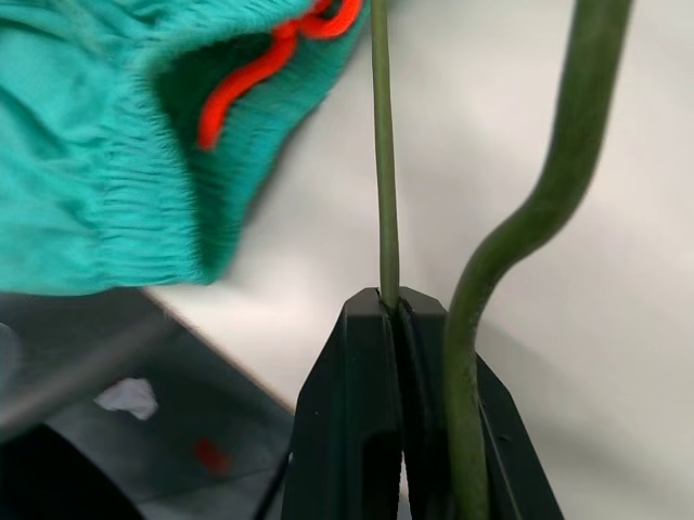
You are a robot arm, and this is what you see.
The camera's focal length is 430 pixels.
Distance between pixel (554, 328) and pixel (600, 430) please
Answer in millimeters. Don't use digits.
Twenty-eight millimetres.

Depth of pixel (529, 361) from the viewer (millimeters)? Don't use digits.
One hundred five millimetres.

Tell me the distance from the viewpoint to pixel (453, 192). Answer in millimeters. Don't use digits.
One hundred two millimetres.

What is the distance between the camera and pixel (241, 197) (millimeters)? Don't use digits.
One hundred five millimetres.

What's the distance to pixel (554, 328) from the camera position (millimeters)? Don't use digits.
One hundred five millimetres.

Could you estimate how far pixel (194, 251) is from the camera (millimeters)? Don't use digits.
One hundred four millimetres.

Next: pixel (600, 430) or pixel (419, 342), which is closer to the camera?
Pixel (419, 342).

What's the straight distance from pixel (419, 342) over to pixel (194, 251) (millimeters)? Don't use digits.
Sixty-one millimetres.

